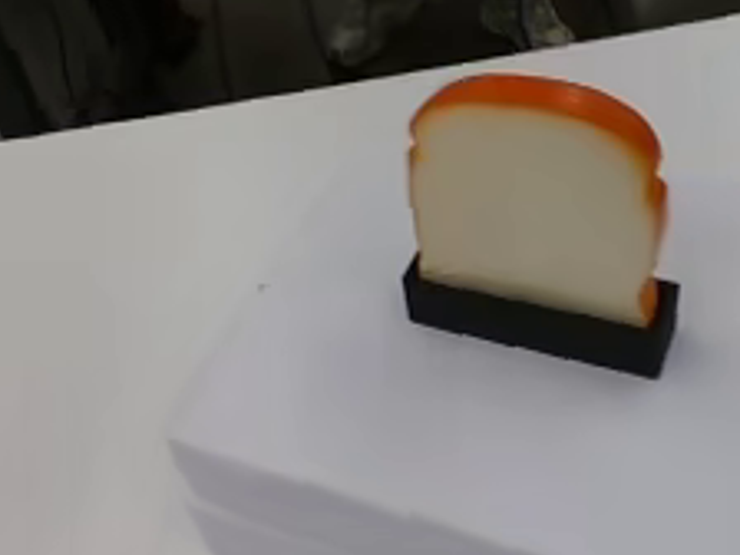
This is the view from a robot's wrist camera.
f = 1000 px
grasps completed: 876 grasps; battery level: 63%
**Which one's further back, the orange-brown crust at x=543, y=97 or point x=388, y=414?**
Point x=388, y=414.

**Compute the depth of point x=80, y=14 in camera coordinates. (in millimetres) Roughly is fine. Write numbers in words.**
Two thousand fifty-nine millimetres.

**hey which is further back, point x=308, y=256 or the small black holder block at x=540, y=318**
Point x=308, y=256.

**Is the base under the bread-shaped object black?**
Yes, it is black

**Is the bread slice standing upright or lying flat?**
Standing upright

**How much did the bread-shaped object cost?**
The photo doesn't show what it cost, so I can't tell.

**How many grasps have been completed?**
876 grasps have been completed.

